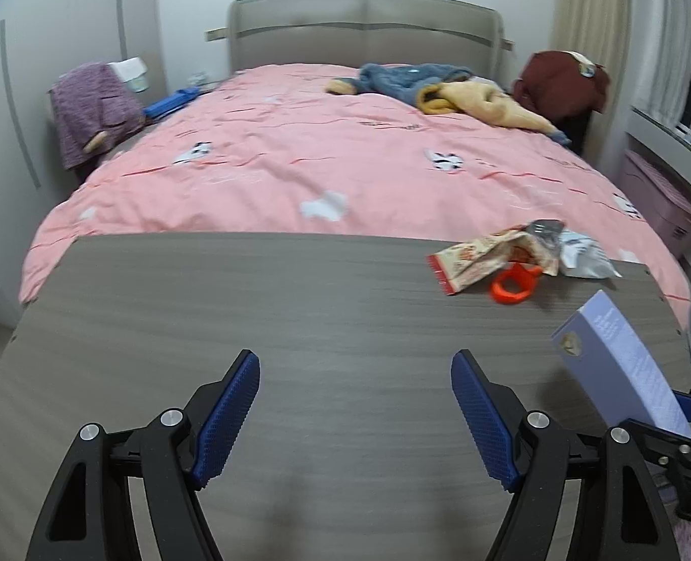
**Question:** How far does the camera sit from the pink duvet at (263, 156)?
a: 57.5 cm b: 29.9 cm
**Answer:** a

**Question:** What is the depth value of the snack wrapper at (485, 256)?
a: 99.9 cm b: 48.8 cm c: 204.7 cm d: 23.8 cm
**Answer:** d

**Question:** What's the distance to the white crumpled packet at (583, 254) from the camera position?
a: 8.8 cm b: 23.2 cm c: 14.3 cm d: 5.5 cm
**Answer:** b

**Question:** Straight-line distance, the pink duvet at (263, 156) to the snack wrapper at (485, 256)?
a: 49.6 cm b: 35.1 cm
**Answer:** a

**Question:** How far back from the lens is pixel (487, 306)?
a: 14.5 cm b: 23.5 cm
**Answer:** b

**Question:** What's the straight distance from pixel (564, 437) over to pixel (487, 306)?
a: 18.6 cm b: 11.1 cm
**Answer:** a

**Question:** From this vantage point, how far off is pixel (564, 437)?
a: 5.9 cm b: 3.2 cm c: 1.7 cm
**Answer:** a

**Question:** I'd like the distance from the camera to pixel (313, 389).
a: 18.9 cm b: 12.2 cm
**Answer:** a

